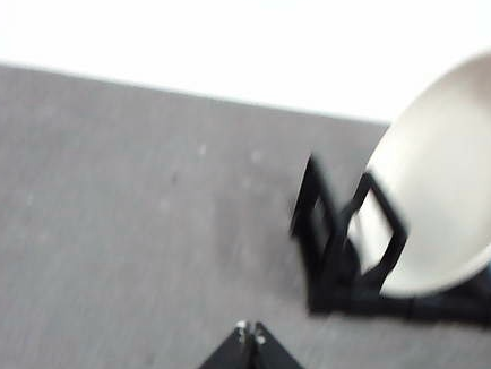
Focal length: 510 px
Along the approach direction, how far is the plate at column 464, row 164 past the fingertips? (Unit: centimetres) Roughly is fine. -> 30 cm
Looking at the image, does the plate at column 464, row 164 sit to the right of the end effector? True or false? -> true
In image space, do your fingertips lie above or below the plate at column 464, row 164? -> below
